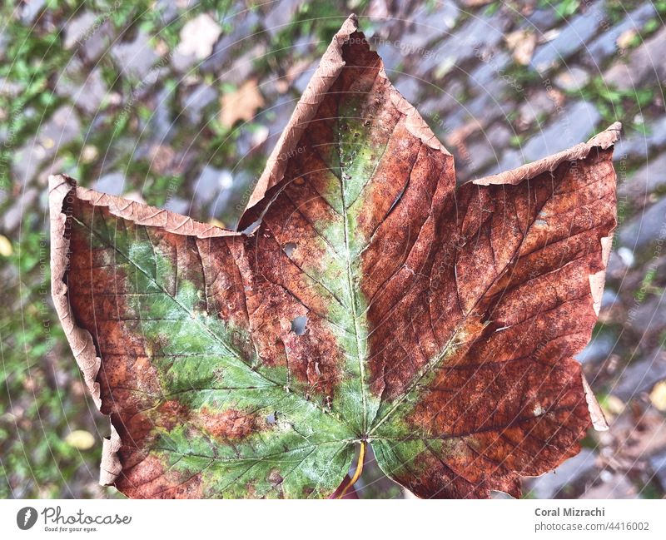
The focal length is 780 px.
- Can you estimate how wide the dried maple leaf located at (341, 312) actually is in cm? Answer in JSON.
- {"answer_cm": 15.8}
